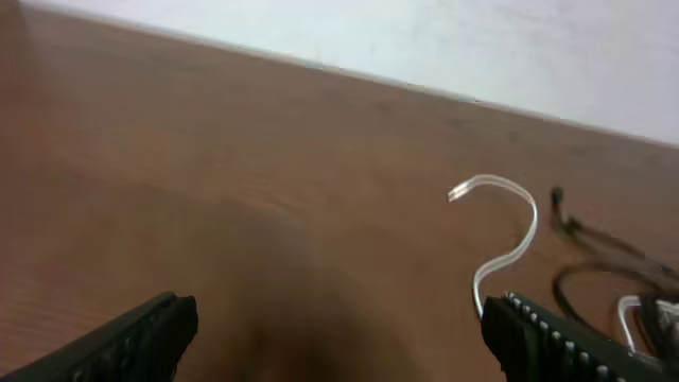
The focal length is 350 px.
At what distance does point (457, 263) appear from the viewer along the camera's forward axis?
310mm

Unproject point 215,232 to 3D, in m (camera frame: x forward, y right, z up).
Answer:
(0.285, -0.105, -0.034)

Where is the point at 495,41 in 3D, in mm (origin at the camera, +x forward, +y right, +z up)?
(534, 240, 234)

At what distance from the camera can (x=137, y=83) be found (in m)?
0.436

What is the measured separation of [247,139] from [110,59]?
0.256 metres

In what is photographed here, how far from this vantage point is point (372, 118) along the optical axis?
480 millimetres

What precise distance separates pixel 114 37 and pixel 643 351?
2.415ft

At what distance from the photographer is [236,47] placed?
0.569 metres

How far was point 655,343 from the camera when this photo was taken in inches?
11.21

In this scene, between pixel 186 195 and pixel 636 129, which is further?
pixel 636 129

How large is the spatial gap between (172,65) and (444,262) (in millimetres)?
450

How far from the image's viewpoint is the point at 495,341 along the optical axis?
98 millimetres

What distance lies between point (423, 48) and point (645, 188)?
0.379 meters

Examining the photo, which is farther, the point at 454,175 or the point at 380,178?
the point at 454,175

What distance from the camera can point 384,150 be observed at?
42.5cm

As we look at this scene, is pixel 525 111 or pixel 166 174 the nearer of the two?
pixel 166 174

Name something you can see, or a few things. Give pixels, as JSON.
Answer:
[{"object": "white cable", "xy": [522, 248]}]

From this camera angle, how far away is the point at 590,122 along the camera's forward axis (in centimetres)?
60.6
